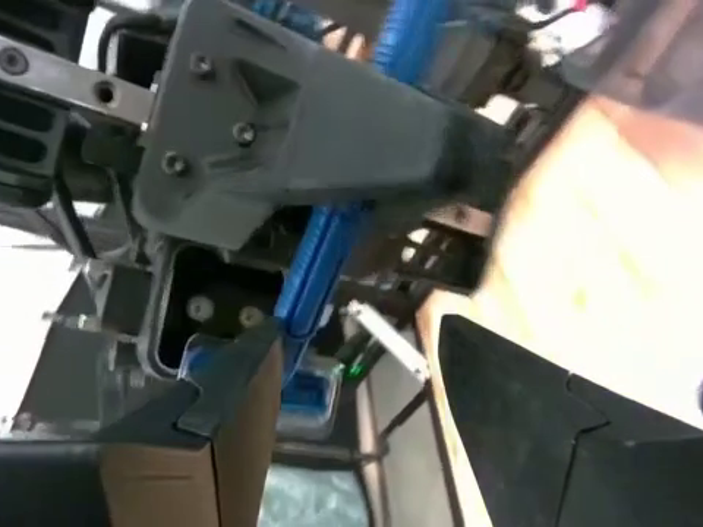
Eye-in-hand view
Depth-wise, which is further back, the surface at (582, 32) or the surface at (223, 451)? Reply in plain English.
Farther: the surface at (582, 32)

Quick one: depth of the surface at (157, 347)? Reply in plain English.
I'd say 14.2 cm.

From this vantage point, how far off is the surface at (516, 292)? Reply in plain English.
I'd estimate 54.0 cm.

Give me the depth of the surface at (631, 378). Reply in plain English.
It's roughly 38.8 cm from the lens.

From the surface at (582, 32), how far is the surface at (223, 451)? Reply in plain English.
That's roughly 53.1 cm.

